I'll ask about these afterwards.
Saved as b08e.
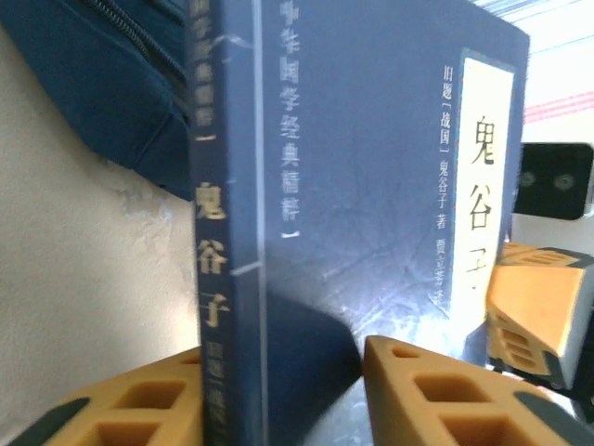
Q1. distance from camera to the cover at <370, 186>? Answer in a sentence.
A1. The estimated depth of the cover at <370, 186> from the camera is 8.1 centimetres.

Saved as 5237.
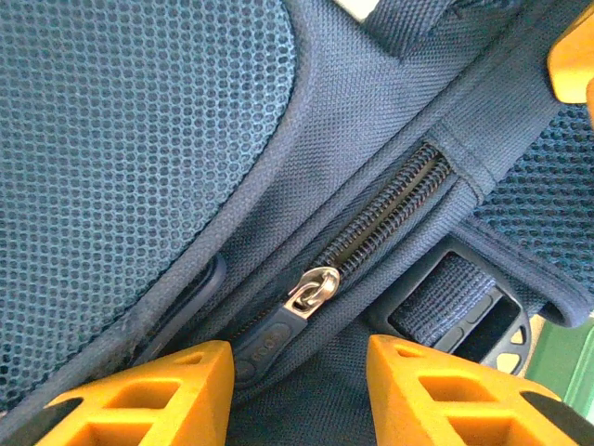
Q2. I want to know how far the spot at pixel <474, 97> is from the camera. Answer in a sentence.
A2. The distance between the lens and the spot at pixel <474, 97> is 9.2 centimetres.

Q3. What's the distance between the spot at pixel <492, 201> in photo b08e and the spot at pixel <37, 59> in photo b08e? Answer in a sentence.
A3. From the spot at pixel <492, 201> in photo b08e to the spot at pixel <37, 59> in photo b08e it is 18.5 centimetres.

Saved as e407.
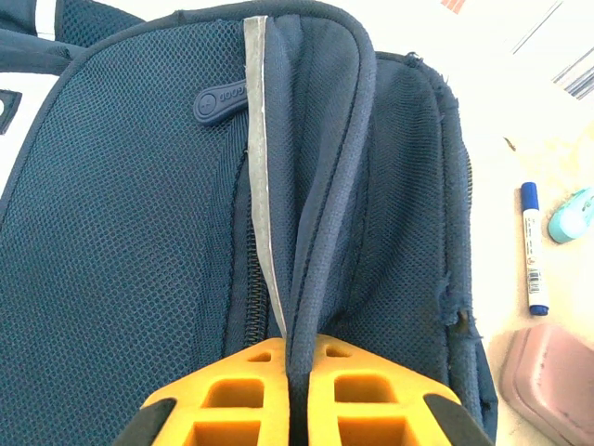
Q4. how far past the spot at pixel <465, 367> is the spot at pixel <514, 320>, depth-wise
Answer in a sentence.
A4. In this image, the spot at pixel <514, 320> is behind the spot at pixel <465, 367> by roughly 22.4 centimetres.

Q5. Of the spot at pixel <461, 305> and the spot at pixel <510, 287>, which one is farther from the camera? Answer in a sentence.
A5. Of the pair the spot at pixel <510, 287> and the spot at pixel <461, 305>, the one farther out is the spot at pixel <510, 287>.

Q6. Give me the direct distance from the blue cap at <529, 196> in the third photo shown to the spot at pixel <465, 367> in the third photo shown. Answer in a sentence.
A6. The Euclidean distance from the blue cap at <529, 196> in the third photo shown to the spot at pixel <465, 367> in the third photo shown measures 34.8 centimetres.

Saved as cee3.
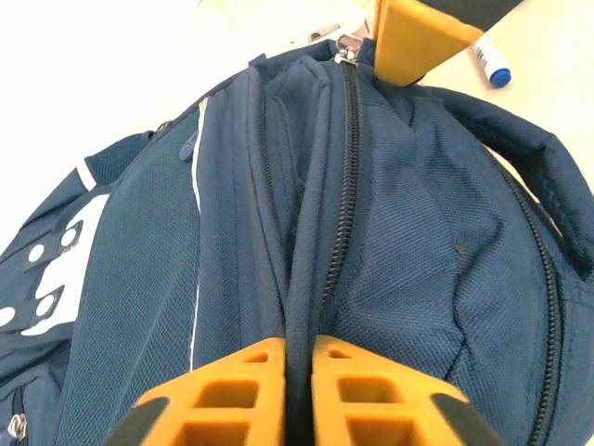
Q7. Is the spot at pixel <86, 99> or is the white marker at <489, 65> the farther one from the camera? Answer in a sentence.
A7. Of the spot at pixel <86, 99> and the white marker at <489, 65>, the one with the larger depth is the spot at pixel <86, 99>.

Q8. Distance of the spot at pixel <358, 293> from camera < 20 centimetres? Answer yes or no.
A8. yes

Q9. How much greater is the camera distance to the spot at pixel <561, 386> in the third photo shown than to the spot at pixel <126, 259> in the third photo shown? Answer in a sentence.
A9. Subtracting the depth of the spot at pixel <126, 259> in the third photo shown from that of the spot at pixel <561, 386> in the third photo shown gives 14.2 centimetres.

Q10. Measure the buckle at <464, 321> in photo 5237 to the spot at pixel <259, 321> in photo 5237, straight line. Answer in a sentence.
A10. The buckle at <464, 321> in photo 5237 and the spot at pixel <259, 321> in photo 5237 sit about 5.3 centimetres from each other.

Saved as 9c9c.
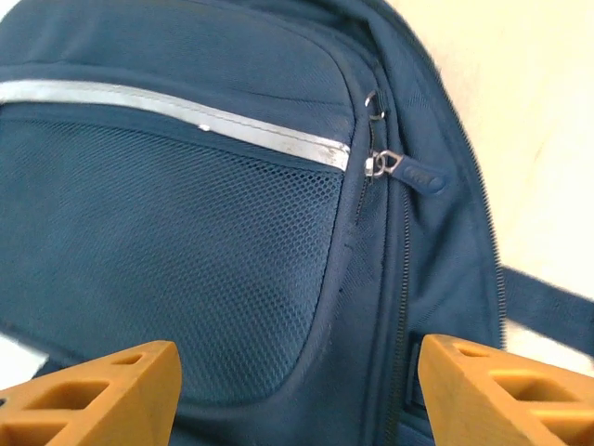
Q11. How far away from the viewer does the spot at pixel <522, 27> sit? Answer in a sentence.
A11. The estimated depth of the spot at pixel <522, 27> from the camera is 19.8 centimetres.

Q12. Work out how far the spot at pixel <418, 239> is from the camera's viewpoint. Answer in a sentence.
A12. The spot at pixel <418, 239> is at a depth of 15.4 centimetres.

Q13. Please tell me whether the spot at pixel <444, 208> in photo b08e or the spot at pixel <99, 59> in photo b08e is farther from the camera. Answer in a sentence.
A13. Of the spot at pixel <444, 208> in photo b08e and the spot at pixel <99, 59> in photo b08e, the camera is farther from the spot at pixel <99, 59> in photo b08e.

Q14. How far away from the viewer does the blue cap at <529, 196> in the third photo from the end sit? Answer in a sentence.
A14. From the lens, the blue cap at <529, 196> in the third photo from the end is about 35.7 centimetres away.

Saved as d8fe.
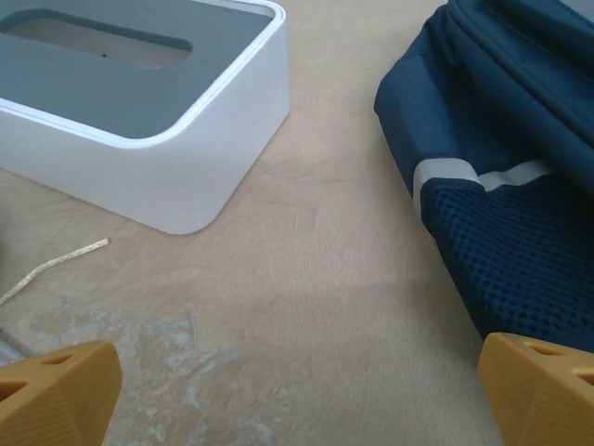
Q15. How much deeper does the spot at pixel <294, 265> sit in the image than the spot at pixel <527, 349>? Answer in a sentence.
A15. The distance from the camera to the spot at pixel <294, 265> exceeds that to the spot at pixel <527, 349> by 9.2 centimetres.

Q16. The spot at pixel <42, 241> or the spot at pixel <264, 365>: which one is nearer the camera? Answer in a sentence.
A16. Looking at the spot at pixel <42, 241> and the spot at pixel <264, 365>, the camera sits closer to the spot at pixel <264, 365>.

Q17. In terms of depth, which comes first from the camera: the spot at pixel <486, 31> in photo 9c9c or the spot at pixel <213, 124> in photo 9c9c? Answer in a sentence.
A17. In the depth comparison of the spot at pixel <486, 31> in photo 9c9c and the spot at pixel <213, 124> in photo 9c9c, the closer one is the spot at pixel <213, 124> in photo 9c9c.

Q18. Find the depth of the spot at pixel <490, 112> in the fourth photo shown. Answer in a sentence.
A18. The image puts the spot at pixel <490, 112> in the fourth photo shown at a depth of 15.3 centimetres.

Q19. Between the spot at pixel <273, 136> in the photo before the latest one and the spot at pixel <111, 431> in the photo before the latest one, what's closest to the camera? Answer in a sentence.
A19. Of the spot at pixel <273, 136> in the photo before the latest one and the spot at pixel <111, 431> in the photo before the latest one, the lower depth value goes to the spot at pixel <111, 431> in the photo before the latest one.

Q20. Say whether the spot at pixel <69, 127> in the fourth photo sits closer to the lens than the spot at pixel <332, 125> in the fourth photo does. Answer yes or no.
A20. no

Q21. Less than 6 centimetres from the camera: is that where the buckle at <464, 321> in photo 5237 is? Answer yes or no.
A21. no

